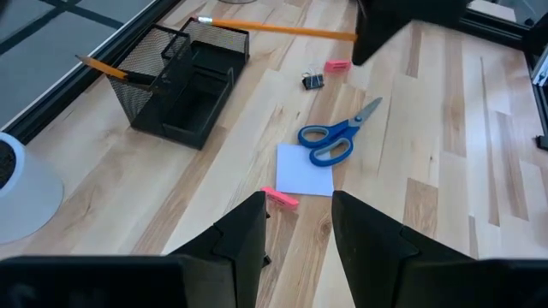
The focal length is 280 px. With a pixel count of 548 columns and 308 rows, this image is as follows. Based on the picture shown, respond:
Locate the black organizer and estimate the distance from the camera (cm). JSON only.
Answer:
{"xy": [184, 85], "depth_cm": 39.8}

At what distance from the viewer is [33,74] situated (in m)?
1.515

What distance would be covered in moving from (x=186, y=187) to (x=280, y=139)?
0.148 m

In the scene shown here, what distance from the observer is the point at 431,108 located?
49.0 centimetres

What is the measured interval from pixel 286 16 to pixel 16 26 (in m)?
2.008

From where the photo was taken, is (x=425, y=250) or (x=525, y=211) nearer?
(x=425, y=250)

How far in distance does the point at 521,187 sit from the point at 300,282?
0.380 metres

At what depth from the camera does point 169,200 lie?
1.112 ft

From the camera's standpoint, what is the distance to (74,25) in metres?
1.751

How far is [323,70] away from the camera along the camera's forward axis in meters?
0.504

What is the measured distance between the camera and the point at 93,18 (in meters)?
1.808

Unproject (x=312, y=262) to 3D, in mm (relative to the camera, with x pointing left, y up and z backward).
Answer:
(-42, -123, -323)

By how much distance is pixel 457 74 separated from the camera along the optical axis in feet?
1.820

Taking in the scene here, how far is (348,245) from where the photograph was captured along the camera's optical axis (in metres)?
0.087

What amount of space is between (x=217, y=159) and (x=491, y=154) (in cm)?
44.0

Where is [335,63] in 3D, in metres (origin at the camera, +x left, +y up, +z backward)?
(-0.105, 0.165, -0.489)

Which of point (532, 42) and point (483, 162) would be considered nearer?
point (483, 162)
